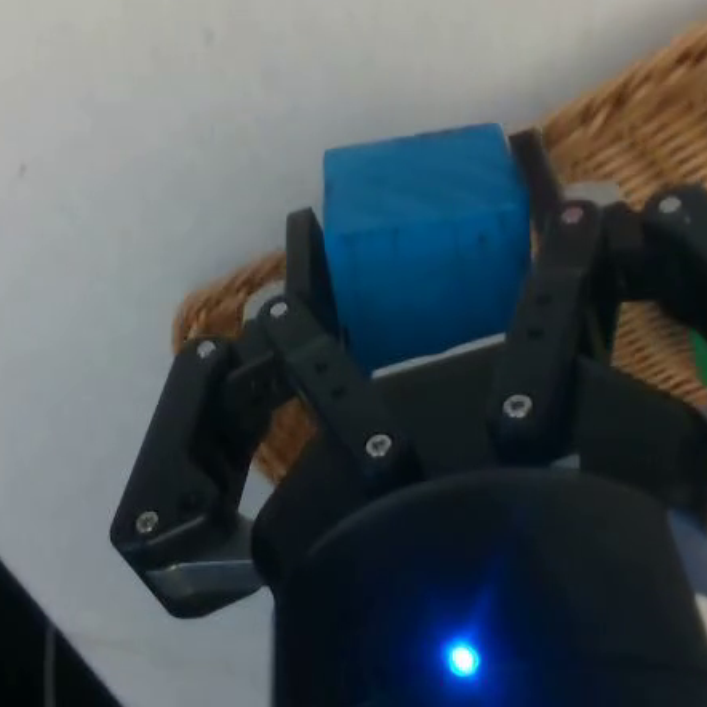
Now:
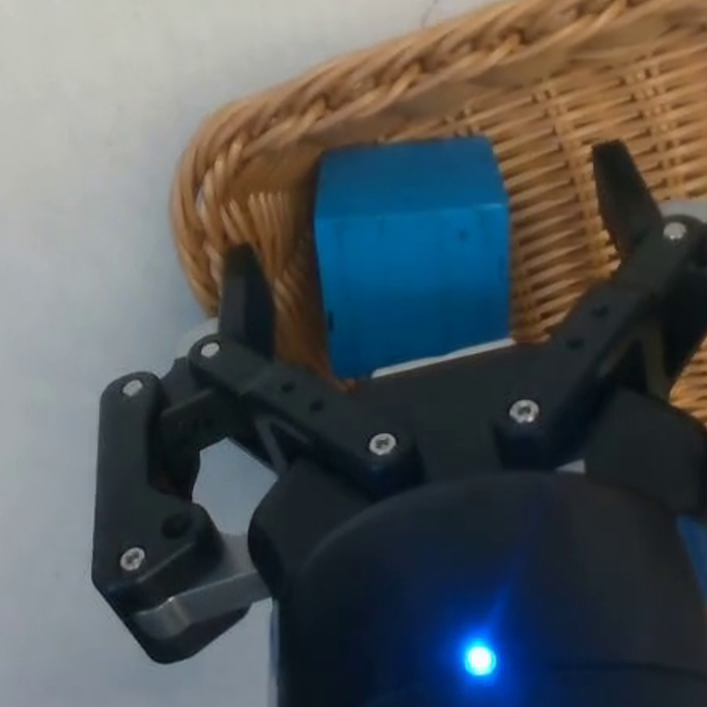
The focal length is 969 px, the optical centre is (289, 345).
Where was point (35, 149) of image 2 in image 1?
[106, 300]
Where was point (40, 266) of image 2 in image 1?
[124, 369]
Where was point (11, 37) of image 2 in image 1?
[77, 239]
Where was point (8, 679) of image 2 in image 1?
[164, 638]
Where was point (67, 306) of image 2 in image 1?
[147, 392]
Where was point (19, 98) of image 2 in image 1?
[90, 272]
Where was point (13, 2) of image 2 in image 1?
[74, 219]
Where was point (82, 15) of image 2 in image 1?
[116, 221]
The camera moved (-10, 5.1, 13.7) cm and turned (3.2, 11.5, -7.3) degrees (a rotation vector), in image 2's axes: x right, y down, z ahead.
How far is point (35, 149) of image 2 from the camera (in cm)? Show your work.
Match in image 1: (106, 300)
Lens distortion: small
Without the rotation = (106, 300) rotated by (-3.2, -11.5, 7.3) degrees = (-101, 316)
Disparity in y = 316 - 149 = 167 px
Pixels from centre = 316 - 345 = -29 px
Depth = (focal length * move down - pixels from centre * move ahead) / disparity = (969 * 5.1 - (-29) * 13.7) / 167 = (4941.9 - (-397.3)) / 167 = 5339.2 / 167 = 32.0 cm
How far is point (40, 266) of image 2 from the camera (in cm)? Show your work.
Match in image 1: (124, 369)
Lens distortion: small
Without the rotation = (124, 369) rotated by (-3.2, -11.5, 7.3) degrees = (-92, 391)
Disparity in x = -92 - 40 = -132 px
Pixels from centre = -92 - 289 = -381 px
Depth = (focal length * move right - pixels from centre * move ahead) / disparity = (969 * (-10) - (-381) * 13.7) / (-132) = (-9690 - (-5219.7)) / (-132) = -4470.3 / (-132) = 33.9 cm
